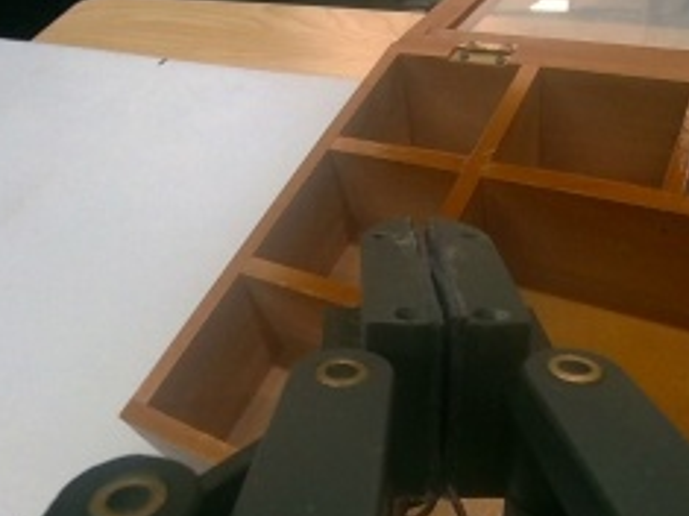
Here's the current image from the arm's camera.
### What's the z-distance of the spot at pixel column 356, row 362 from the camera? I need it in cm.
7.8 cm, roughly.

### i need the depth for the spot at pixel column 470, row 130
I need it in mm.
I'd estimate 285 mm.

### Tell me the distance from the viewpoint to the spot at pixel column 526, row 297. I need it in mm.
Looks like 243 mm.

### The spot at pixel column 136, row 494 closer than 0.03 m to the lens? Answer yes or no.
No

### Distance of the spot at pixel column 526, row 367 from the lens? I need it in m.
0.074 m or so.

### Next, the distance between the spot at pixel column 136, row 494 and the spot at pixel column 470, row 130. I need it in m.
0.250 m or so.

